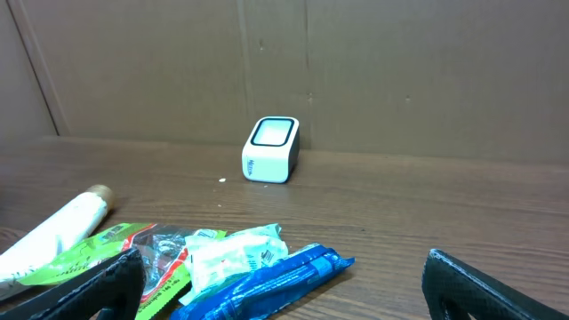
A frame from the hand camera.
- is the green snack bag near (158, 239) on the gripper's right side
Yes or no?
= no
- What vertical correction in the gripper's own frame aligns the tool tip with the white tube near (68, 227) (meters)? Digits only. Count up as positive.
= -0.176
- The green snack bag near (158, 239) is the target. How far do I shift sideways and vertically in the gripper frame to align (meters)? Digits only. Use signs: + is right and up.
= (-0.153, -0.166)
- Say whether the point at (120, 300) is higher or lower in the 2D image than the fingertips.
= lower
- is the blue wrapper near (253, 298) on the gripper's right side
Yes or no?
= no
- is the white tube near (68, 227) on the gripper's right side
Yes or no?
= no
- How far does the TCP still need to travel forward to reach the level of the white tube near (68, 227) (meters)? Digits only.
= 0.242
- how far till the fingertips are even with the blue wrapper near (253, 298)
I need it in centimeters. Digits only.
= 11.4
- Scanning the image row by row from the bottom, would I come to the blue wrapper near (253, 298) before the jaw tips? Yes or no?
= yes
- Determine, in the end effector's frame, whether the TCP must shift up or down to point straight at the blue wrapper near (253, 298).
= down
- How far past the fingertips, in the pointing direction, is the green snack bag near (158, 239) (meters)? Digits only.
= 0.207
